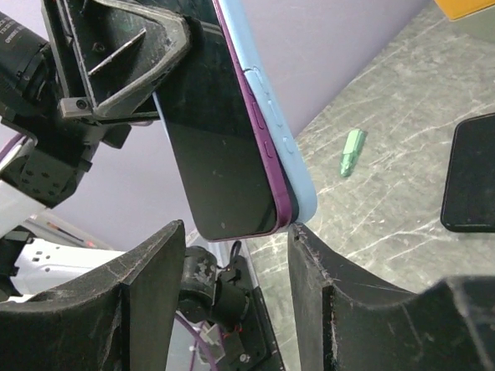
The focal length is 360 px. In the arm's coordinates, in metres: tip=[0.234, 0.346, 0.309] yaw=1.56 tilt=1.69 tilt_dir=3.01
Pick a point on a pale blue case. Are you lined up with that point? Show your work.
Pale blue case: pixel (243, 37)
Spot straight below the gripper: below the image
Error right in the image ≈ 0.042 m
Error up in the image ≈ 0.055 m
Image right, in the arm's axes = (cos(yaw), sin(yaw)) = (cos(1.56), sin(1.56)) = (0.011, 1.000)
Image up, in the arm's axes = (-sin(yaw), cos(yaw)) = (-1.000, 0.011)
Move = error right * image right + error up * image up = 0.042 * (0.011, 1.000) + 0.055 * (-1.000, 0.011) = (-0.055, 0.043) m
Target = tip + move = (0.234, 0.346) + (-0.055, 0.043) = (0.179, 0.389) m
Distance to move = sqrt((-0.055)^2 + 0.043^2) = 0.070 m
Lined up (within 0.02 m)? 0.070 >= 0.02, so no
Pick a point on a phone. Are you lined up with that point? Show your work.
Phone: pixel (485, 188)
Spot straight below the gripper: below the image
Error right in the image ≈ 0.080 m
Error up in the image ≈ 0.187 m
Image right, in the arm's axes = (cos(yaw), sin(yaw)) = (cos(1.56), sin(1.56)) = (0.011, 1.000)
Image up, in the arm's axes = (-sin(yaw), cos(yaw)) = (-1.000, 0.011)
Move = error right * image right + error up * image up = 0.080 * (0.011, 1.000) + 0.187 * (-1.000, 0.011) = (-0.186, 0.082) m
Target = tip + move = (0.234, 0.346) + (-0.186, 0.082) = (0.048, 0.428) m
Distance to move = sqrt((-0.186)^2 + 0.082^2) = 0.203 m
Lined up (within 0.02 m)? 0.203 >= 0.02, so no
